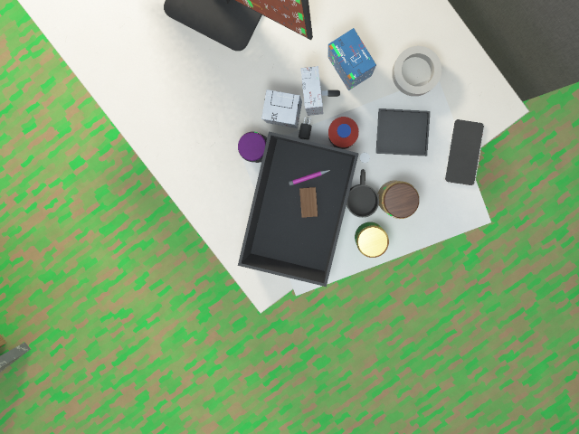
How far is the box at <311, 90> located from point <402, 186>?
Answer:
roughly 0.28 meters
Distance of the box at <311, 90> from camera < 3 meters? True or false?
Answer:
true
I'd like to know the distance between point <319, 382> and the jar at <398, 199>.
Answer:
roughly 1.32 meters
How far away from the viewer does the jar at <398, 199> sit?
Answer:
roughly 1.36 meters
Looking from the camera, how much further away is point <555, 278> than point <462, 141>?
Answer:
roughly 0.90 meters
